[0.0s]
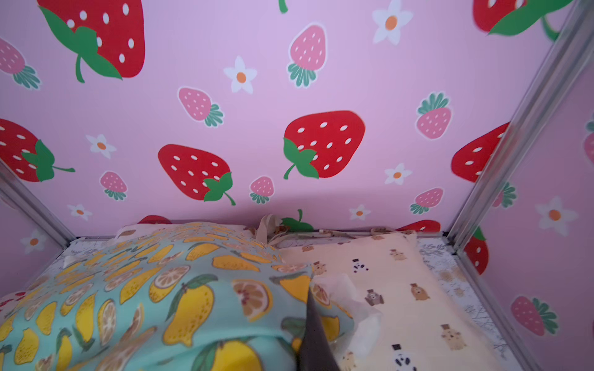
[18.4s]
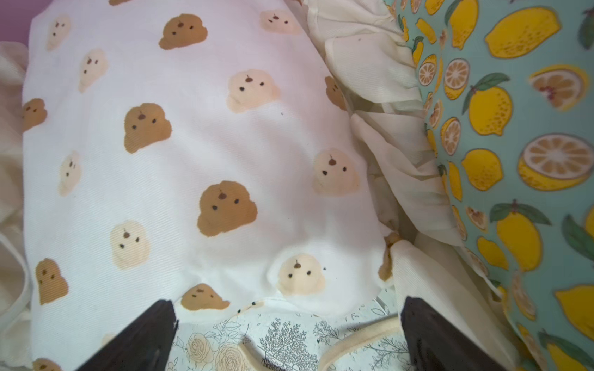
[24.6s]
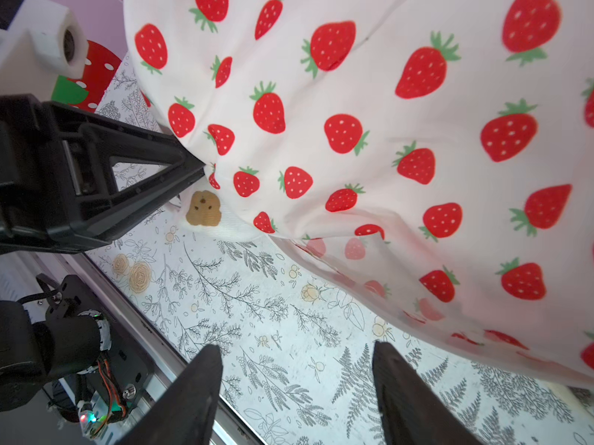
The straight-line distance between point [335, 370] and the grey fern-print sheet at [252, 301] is 10.7 centimeters.
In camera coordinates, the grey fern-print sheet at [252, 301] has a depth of 28.0 centimeters.
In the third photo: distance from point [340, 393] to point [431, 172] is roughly 21.0 centimeters
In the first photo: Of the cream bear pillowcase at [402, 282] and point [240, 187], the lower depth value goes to the cream bear pillowcase at [402, 282].
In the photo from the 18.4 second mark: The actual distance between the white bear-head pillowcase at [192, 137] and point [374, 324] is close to 21.6 centimeters.
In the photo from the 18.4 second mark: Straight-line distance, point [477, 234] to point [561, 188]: 4.8 centimeters.
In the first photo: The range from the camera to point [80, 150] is 52.8 centimeters.
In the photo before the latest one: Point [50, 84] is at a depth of 21.5 centimeters.
